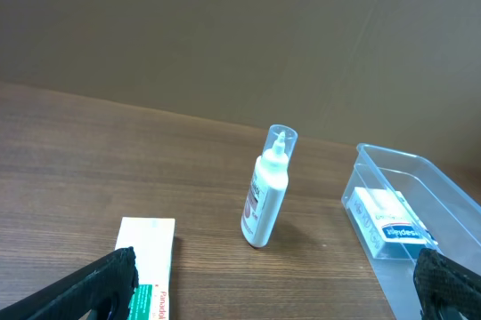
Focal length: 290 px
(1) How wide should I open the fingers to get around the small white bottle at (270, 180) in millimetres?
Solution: About 37 mm.
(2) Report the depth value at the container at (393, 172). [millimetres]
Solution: About 464 mm.
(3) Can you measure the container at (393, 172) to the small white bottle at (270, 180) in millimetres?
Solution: About 261 mm.
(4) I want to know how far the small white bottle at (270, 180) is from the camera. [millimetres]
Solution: About 288 mm.
